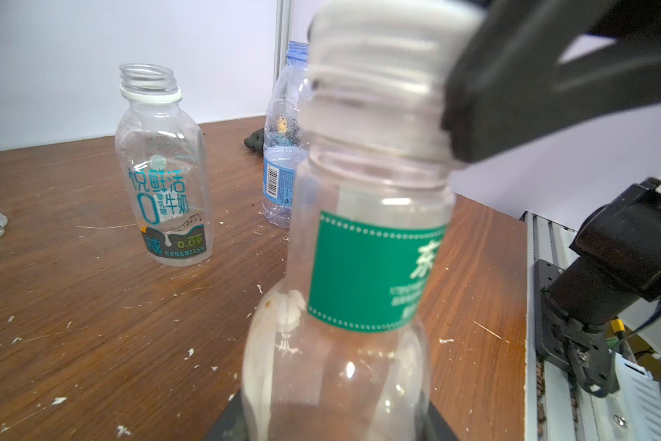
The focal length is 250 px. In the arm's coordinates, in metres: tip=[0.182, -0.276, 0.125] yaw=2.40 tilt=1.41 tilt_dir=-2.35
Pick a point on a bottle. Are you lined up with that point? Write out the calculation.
Bottle: pixel (160, 136)
Where the gripper would land, going straight down: (322, 389)
Error right in the picture ≈ -0.134 m
Error up in the picture ≈ 0.164 m
Picture right, in the arm's axes = (cos(yaw), sin(yaw)) = (cos(2.40), sin(2.40)) = (-0.737, 0.675)
Picture up, in the arm's axes = (-sin(yaw), cos(yaw)) = (-0.675, -0.737)
Move = error right * picture right + error up * picture up = -0.134 * (-0.737, 0.675) + 0.164 * (-0.675, -0.737) = (-0.012, -0.211) m
Goal = tip + move = (0.182, -0.276) + (-0.012, -0.211) = (0.170, -0.487) m
Distance to move = sqrt((-0.012)^2 + (-0.211)^2) = 0.211 m
Lined up (within 0.02 m)? 0.211 >= 0.02, so no
